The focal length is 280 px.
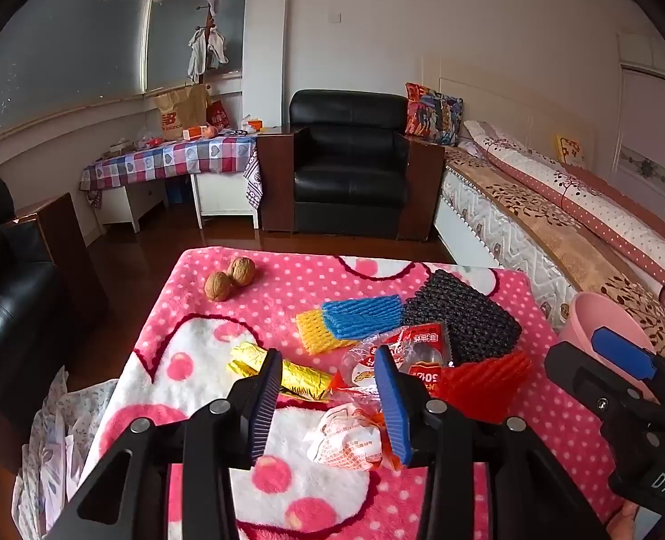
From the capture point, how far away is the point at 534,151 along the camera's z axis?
54.23 inches

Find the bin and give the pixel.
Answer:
[597,320]

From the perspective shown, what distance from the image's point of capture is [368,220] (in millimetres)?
1405

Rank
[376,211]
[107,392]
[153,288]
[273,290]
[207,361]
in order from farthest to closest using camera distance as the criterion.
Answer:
[376,211], [153,288], [107,392], [273,290], [207,361]

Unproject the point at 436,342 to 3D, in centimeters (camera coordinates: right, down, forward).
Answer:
(7.4, 5.0, 18.1)

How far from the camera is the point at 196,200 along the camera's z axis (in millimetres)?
1431

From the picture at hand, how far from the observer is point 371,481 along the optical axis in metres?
0.159

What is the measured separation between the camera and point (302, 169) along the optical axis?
1.310 m

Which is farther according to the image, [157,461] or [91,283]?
[91,283]

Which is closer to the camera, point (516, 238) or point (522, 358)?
point (522, 358)

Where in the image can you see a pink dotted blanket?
[413,518]

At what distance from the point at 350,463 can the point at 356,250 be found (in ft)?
4.172

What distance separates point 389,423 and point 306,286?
0.264m

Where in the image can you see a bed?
(573, 218)

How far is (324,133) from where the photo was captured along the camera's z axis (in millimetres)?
1577

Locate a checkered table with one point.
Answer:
(169, 162)

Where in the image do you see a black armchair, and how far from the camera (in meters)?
(350,167), 1.379 meters

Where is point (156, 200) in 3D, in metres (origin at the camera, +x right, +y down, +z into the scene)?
(-1.276, -0.521, 1.680)

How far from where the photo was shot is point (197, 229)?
1.530 m

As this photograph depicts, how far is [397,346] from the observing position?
0.196 metres

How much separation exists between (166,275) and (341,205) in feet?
3.048

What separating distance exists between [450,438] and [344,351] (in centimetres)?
20.7
